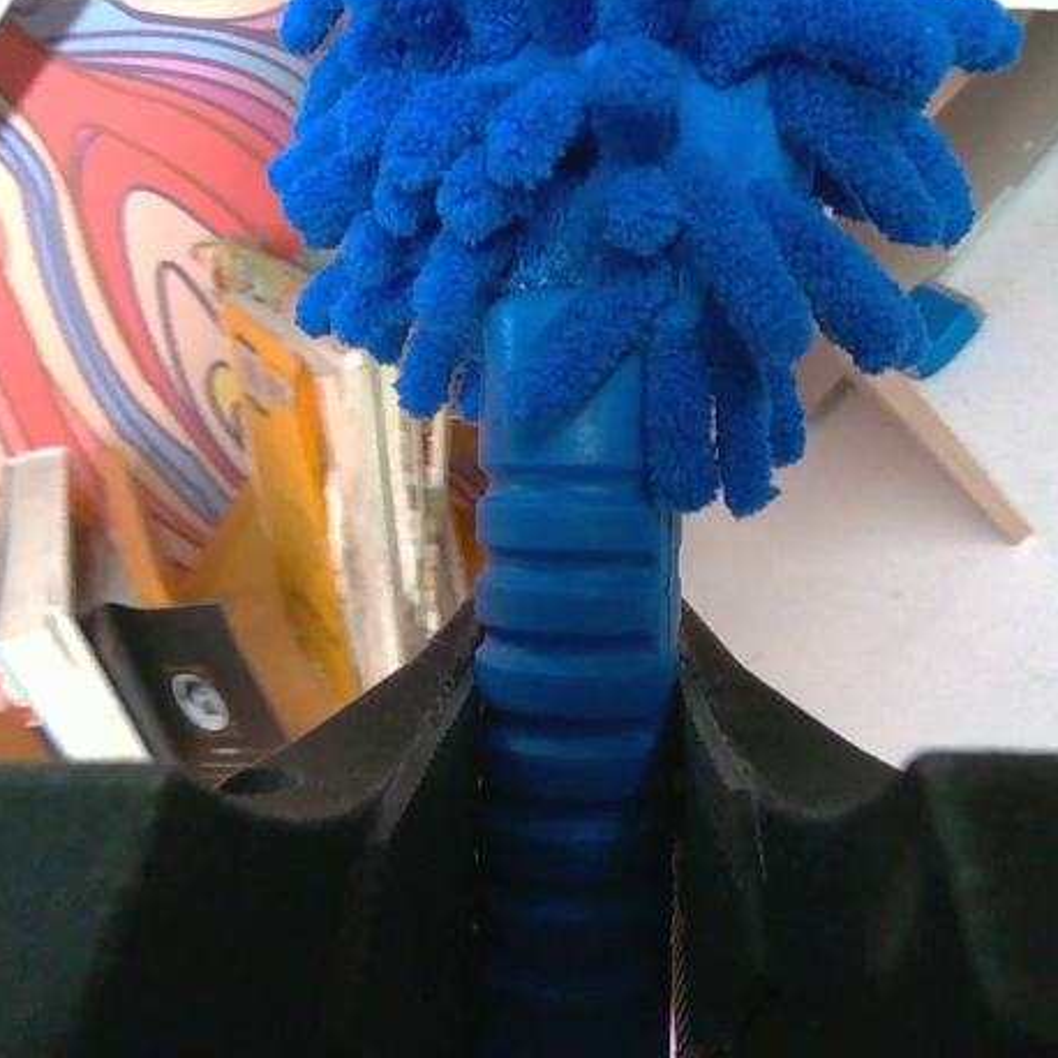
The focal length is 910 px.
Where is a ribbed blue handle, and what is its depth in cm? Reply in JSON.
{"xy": [576, 590], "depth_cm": 10.1}
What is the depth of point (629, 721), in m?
0.103
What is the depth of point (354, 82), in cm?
10.2
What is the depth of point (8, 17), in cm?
46.2
